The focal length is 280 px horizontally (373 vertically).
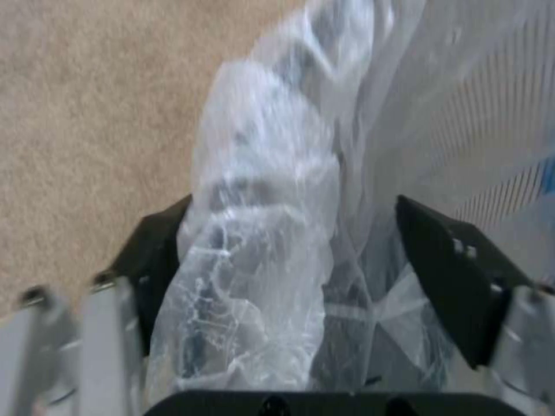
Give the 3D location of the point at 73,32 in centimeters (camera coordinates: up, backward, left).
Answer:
(17.5, -36.4, 26.4)

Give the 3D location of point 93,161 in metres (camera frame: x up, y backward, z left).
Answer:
(0.045, -0.335, 0.219)

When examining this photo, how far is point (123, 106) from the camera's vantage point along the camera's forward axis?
0.345 meters

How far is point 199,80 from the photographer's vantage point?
34.8 centimetres

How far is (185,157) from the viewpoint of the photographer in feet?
1.091

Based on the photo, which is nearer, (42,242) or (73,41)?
(42,242)

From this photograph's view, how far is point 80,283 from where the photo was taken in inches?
12.41

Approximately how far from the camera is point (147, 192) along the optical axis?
327 millimetres

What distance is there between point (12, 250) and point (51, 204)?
5.6 cm

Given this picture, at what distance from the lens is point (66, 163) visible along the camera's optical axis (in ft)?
1.103

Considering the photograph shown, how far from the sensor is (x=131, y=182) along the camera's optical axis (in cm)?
33.0

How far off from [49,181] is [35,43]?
14.6cm

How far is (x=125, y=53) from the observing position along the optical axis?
35.6cm

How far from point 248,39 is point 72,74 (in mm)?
225

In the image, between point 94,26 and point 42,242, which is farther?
point 94,26

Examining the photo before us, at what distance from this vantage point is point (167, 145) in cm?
33.5

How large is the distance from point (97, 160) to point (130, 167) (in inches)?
1.65

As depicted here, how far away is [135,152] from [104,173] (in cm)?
4.1

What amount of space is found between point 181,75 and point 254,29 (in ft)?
0.336

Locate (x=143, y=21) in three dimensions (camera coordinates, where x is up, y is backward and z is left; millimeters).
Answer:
(186, -364, 173)
